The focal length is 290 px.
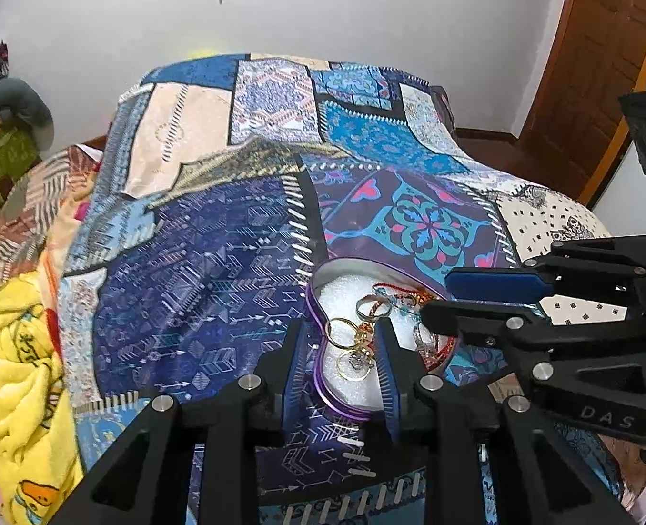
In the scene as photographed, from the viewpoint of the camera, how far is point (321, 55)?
3.750 feet

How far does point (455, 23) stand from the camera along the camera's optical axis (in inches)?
42.13

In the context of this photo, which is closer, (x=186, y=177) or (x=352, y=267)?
(x=352, y=267)

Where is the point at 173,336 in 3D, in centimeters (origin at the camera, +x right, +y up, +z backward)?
(-9.8, -4.8, -17.0)

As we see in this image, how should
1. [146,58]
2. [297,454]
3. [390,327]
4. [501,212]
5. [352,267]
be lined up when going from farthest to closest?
[146,58]
[501,212]
[352,267]
[297,454]
[390,327]

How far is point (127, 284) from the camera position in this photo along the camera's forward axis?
0.691 ft

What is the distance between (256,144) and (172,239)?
8.60 inches

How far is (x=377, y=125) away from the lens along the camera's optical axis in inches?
22.60

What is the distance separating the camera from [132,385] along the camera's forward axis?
0.517 feet

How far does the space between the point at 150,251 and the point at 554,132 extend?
2.25 metres

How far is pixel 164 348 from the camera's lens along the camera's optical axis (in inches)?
6.49

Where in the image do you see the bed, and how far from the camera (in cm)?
(207, 280), 19.0 cm

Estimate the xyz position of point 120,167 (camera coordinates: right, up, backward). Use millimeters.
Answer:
(-314, 140, -353)

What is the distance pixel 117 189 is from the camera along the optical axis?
341 mm

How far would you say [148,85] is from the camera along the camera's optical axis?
43.3 cm

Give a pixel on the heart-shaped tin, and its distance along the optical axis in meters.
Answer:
(335, 280), 0.190 meters

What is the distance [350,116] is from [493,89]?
5.435 feet

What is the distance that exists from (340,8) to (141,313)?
1436mm

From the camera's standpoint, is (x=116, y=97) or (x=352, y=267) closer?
(x=352, y=267)
